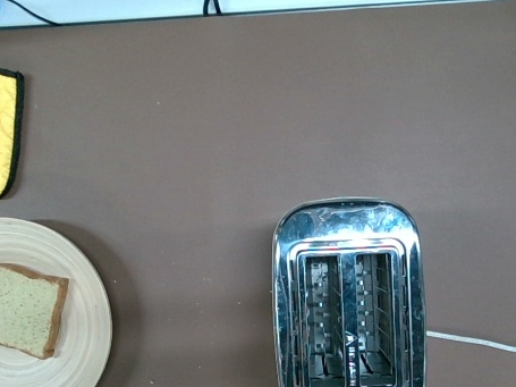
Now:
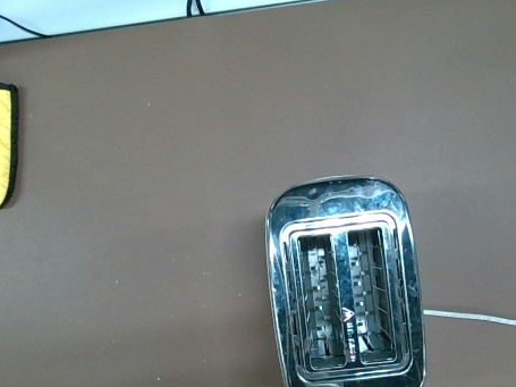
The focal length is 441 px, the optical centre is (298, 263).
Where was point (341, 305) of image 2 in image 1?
[345, 328]
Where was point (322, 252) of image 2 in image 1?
[326, 267]
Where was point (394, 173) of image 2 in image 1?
[403, 190]
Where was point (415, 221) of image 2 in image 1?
[422, 242]
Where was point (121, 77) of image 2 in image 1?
[132, 73]
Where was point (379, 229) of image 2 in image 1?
[387, 254]
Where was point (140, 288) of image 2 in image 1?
[137, 290]
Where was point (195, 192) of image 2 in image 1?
[200, 196]
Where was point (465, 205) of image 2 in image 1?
[472, 229]
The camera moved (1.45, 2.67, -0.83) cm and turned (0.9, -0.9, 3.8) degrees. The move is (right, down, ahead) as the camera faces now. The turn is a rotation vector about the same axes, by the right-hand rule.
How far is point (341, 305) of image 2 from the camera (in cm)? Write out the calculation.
In image 1: (345, 328)
Lens distortion: small
Corrected for the turn = (345, 328) rotated by (-0.9, 0.9, -3.8) degrees = (357, 332)
Disparity in y = 332 − 305 = 27 px
Pixels from centre = 332 − 263 = 69 px
Depth = (focal length × move down − pixels from centre × move ahead) / disparity = (441 × 2.67 − 69 × (-0.83)) / 27 = (1177.47 − (-57.27)) / 27 = 1234.74 / 27 = 45.7 cm
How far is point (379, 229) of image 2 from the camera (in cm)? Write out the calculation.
In image 1: (387, 254)
Lens distortion: small
Corrected for the turn = (387, 254) rotated by (-0.9, 0.9, -3.8) degrees = (394, 255)
Disparity in y = 255 − 229 = 26 px
Pixels from centre = 255 − 263 = -8 px
Depth = (focal length × move down − pixels from centre × move ahead) / disparity = (441 × 2.67 − (-8) × (-0.83)) / 26 = (1177.47 − 6.64) / 26 = 1170.83 / 26 = 45.0 cm
